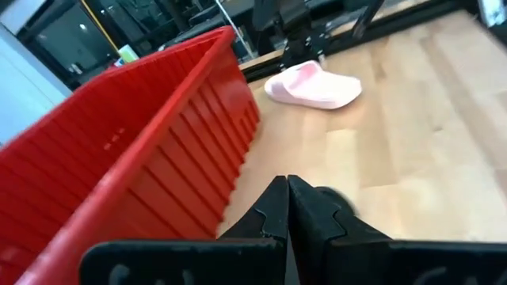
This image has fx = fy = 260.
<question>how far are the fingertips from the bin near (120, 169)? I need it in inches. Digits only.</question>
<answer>8</answer>
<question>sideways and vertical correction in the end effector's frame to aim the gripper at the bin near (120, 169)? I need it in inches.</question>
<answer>left by 5 / down by 2</answer>
